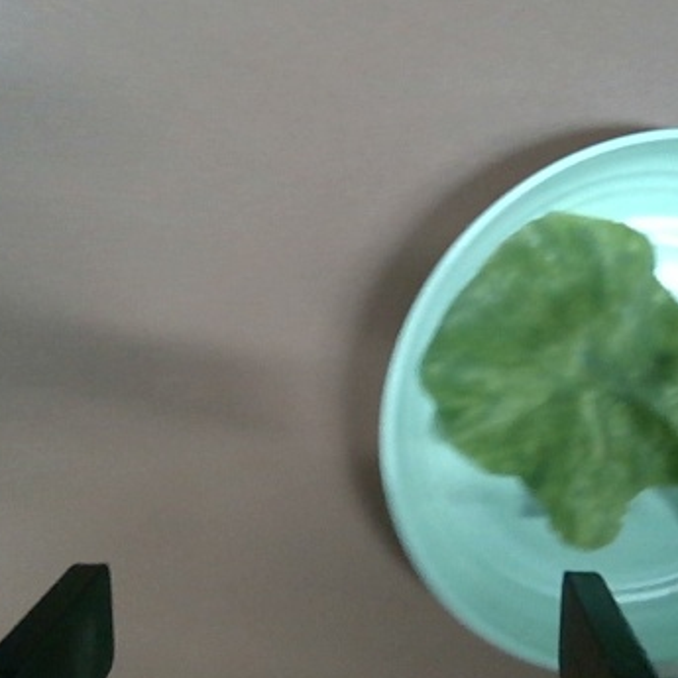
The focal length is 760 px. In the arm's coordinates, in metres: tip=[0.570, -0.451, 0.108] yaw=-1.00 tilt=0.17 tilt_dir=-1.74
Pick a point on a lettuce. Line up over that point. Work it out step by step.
Lettuce: pixel (588, 378)
Where the gripper would land: (317, 430)
Gap right in the image ≈ 0.090 m
Gap up in the image ≈ 0.022 m
Image right, in the arm's axes = (cos(yaw), sin(yaw)) = (cos(-1.00), sin(-1.00)) = (0.540, -0.841)
Image up, in the arm's axes = (-sin(yaw), cos(yaw)) = (0.841, 0.540)
Move = gap right × image right + gap up × image up = 0.090 × (0.540, -0.841) + 0.022 × (0.841, 0.540) = (0.067, -0.064) m
New position = tip + move = (0.570, -0.451) + (0.067, -0.064) = (0.637, -0.515) m
Distance to move = √(0.067² + (-0.064)²) = 0.093 m
Lined up to begin with (within 0.02 m)? 0.093 ≥ 0.02, so no
